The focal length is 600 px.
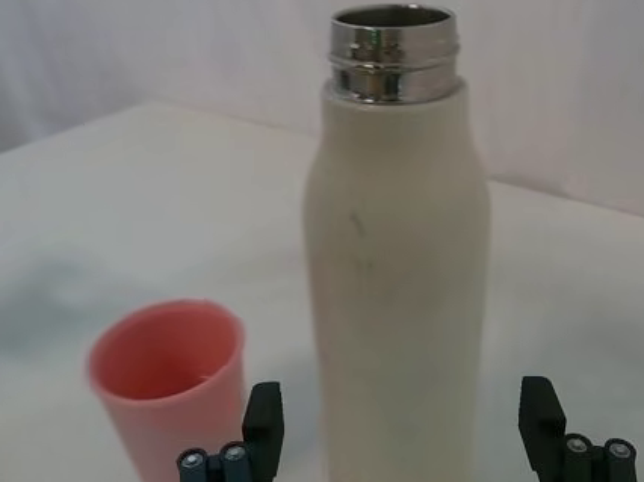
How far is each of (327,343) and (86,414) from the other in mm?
193

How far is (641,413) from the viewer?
0.318 metres

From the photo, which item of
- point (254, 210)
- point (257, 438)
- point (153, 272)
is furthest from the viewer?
point (254, 210)

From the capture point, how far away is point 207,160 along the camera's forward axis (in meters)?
0.674

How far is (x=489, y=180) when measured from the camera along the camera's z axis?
1.866ft

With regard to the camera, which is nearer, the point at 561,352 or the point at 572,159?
the point at 561,352

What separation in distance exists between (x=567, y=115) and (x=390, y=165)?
14.15 inches

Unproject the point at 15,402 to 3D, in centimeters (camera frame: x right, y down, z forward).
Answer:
(-17.9, 9.5, 37.4)

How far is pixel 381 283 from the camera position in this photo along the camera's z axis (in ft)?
0.669

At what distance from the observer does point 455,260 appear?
7.98 inches

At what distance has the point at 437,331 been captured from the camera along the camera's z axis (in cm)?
21.5

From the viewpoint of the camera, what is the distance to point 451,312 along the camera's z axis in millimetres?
213

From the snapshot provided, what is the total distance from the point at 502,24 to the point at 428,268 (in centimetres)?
36.2

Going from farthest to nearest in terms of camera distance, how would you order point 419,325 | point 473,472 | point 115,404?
1. point 473,472
2. point 115,404
3. point 419,325

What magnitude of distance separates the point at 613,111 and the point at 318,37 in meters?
0.305

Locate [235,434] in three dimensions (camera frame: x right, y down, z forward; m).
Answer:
(-0.039, 0.089, 0.285)

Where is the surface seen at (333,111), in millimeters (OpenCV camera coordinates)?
(4, -42, 192)

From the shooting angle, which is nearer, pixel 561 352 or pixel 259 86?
pixel 561 352

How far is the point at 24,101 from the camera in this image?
3.512 ft

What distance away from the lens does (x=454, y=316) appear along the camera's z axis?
21.4cm

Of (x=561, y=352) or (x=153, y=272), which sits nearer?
(x=561, y=352)

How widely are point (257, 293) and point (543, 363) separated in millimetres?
207

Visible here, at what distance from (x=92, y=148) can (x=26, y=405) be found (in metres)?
0.430
